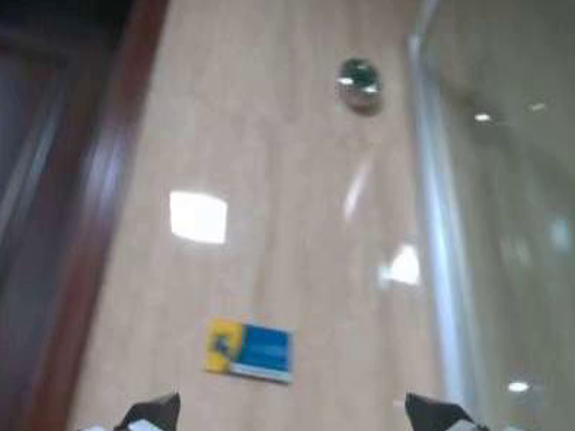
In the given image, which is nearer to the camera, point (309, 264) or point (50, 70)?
point (309, 264)

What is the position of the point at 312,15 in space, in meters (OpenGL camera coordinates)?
(0.053, 0.329, -1.056)

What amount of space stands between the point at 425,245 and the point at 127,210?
49.3 cm

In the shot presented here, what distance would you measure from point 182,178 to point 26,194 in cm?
31.0

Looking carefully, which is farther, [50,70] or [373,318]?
[50,70]

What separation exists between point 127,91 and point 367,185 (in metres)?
0.452

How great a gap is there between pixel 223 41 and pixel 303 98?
0.630 ft

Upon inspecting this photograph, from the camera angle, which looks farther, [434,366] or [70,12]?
[70,12]

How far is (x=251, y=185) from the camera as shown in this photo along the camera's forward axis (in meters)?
0.804

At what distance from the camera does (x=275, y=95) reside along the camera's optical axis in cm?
92.1

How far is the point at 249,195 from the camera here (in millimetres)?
795

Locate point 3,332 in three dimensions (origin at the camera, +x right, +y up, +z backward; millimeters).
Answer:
(-447, -138, -712)

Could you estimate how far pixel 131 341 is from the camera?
2.133 feet

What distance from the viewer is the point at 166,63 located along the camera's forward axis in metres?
0.913

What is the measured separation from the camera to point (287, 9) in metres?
1.053

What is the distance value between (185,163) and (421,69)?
503 millimetres

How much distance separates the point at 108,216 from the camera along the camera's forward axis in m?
0.722

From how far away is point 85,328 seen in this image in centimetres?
63.0

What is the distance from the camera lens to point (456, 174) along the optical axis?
82.0cm

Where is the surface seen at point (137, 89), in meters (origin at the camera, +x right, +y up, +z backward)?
(-0.274, 0.172, -0.857)

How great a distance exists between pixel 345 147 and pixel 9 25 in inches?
30.51
